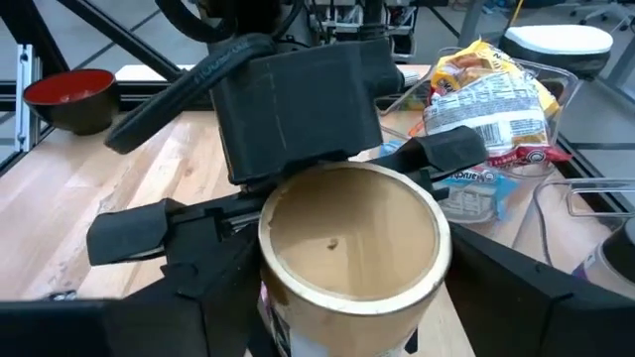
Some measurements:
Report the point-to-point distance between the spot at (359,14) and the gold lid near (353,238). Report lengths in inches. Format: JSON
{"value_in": 87.9}

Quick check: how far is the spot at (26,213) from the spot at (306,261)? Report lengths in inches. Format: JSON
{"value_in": 16.5}

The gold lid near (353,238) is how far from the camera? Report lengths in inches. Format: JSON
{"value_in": 4.1}

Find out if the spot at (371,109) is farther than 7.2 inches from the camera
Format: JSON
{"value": false}

